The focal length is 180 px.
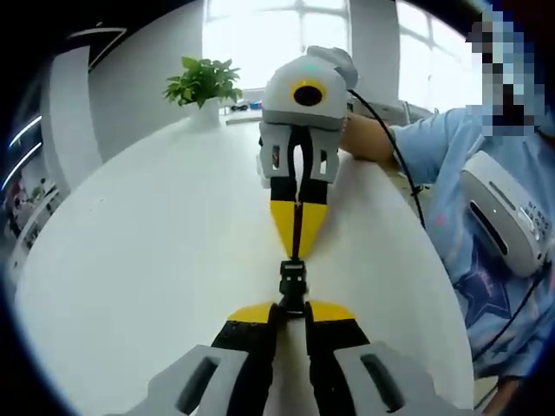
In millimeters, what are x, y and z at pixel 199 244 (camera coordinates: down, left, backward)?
(29, 93, -180)

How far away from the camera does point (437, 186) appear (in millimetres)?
217

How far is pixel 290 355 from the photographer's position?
0.100m

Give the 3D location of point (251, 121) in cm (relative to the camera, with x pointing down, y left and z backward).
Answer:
(-39.1, 14.2, -66.6)

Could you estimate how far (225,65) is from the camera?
57.8 centimetres

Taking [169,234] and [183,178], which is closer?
[169,234]

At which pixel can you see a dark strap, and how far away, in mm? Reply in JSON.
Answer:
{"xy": [297, 220], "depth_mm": 156}

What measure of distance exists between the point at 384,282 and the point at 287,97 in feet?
0.591

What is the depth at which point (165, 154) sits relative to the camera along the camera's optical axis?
0.440 m

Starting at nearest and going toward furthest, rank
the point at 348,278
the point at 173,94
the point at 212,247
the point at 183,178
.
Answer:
1. the point at 348,278
2. the point at 212,247
3. the point at 183,178
4. the point at 173,94

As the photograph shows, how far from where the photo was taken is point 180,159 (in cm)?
38.2

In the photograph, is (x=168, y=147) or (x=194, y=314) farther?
(x=168, y=147)

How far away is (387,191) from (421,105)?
270.9 centimetres

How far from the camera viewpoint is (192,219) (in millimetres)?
211

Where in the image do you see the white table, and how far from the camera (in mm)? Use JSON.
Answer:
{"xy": [147, 260], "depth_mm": 160}

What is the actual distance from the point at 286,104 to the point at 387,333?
7.95 inches

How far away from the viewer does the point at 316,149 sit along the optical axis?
15.7cm

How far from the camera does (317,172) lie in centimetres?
15.4

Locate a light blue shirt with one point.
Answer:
(446, 173)

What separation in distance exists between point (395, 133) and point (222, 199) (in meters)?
0.348
